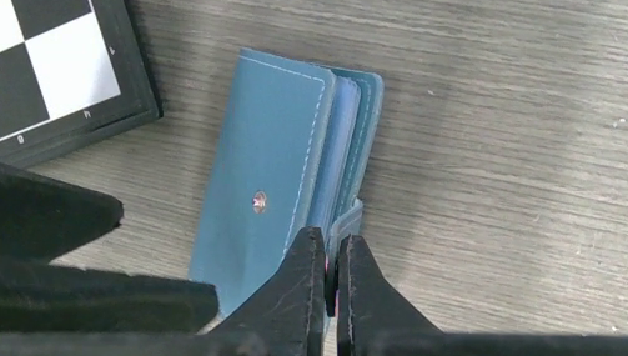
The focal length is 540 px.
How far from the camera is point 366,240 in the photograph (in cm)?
22.9

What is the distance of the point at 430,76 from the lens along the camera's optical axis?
0.217 metres

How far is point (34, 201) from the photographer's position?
193 mm

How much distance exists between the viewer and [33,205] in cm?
19.4

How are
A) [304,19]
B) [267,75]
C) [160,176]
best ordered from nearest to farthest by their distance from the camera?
[267,75] → [304,19] → [160,176]

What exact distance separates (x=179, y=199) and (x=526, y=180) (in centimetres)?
15.1

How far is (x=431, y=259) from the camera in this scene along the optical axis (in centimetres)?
22.3

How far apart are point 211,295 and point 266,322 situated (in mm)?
98

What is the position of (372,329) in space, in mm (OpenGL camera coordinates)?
(9, -23, -81)

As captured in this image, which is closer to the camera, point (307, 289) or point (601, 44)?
point (307, 289)

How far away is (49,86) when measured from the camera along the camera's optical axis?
238 millimetres

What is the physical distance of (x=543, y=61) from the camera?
206 millimetres

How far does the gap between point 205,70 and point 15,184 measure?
0.091 m

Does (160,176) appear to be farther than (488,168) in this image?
Yes

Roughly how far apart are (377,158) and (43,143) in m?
0.145

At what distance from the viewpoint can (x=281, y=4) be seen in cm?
23.0

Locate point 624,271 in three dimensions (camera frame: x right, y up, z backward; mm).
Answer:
(123, -37, -204)

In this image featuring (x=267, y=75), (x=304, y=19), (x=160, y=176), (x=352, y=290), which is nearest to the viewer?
(x=352, y=290)

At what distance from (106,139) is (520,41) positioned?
0.573ft

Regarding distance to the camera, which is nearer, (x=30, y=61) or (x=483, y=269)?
(x=483, y=269)

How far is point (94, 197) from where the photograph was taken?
0.692 feet

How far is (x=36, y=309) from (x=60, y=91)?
0.462 feet

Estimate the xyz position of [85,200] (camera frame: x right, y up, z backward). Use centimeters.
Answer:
(-8.5, -0.9, -20.7)
